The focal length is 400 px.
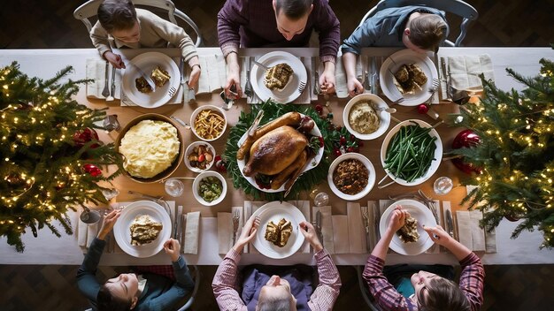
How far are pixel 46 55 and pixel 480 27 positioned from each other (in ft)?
10.1

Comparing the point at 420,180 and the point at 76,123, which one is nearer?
the point at 76,123

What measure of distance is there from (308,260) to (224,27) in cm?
125

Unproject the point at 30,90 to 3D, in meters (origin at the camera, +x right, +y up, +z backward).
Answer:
(-0.87, 0.23, -1.41)

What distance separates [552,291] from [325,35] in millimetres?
2542

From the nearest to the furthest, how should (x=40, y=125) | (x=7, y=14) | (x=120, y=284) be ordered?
(x=40, y=125) < (x=120, y=284) < (x=7, y=14)

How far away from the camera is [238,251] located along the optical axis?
6.08 feet

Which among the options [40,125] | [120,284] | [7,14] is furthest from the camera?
[7,14]

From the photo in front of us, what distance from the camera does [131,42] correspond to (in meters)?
1.96

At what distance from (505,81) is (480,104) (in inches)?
16.0

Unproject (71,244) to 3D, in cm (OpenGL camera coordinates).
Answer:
(-99, -43, -192)

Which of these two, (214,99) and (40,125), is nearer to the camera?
(40,125)

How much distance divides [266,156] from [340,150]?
15.9 inches

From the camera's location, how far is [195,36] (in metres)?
3.15

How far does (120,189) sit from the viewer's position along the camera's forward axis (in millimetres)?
1935

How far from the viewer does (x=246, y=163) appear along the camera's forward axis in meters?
1.81

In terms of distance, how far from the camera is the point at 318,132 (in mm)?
1827

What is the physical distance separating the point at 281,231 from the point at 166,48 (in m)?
1.10

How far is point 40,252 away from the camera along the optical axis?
6.27 ft

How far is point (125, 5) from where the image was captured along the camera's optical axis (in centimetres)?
175

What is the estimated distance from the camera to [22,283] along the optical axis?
2969 millimetres

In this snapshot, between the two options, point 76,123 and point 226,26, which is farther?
point 226,26

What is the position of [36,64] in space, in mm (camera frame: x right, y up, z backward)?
(-1220, 461, -2025)
